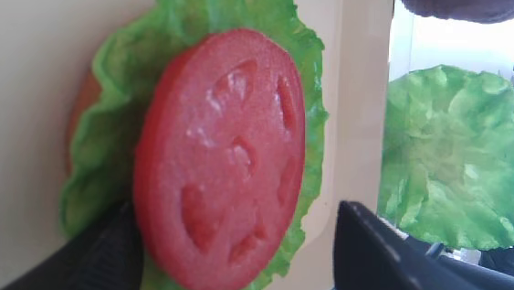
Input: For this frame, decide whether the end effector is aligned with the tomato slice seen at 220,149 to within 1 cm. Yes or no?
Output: no
